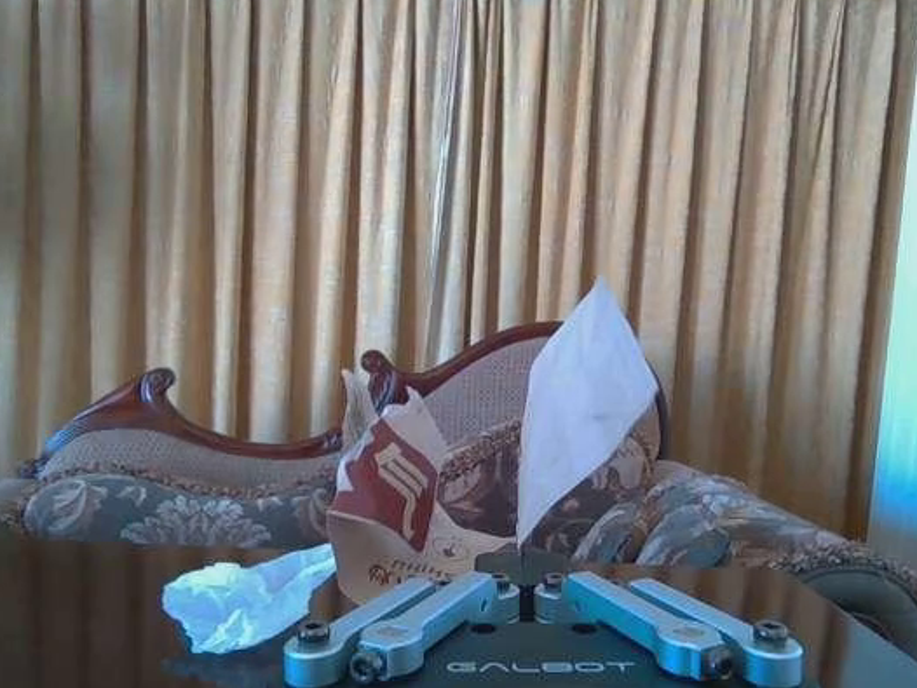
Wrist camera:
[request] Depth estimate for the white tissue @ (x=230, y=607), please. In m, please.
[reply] 0.457 m
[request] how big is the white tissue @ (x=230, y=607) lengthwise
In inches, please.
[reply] 3.6 in
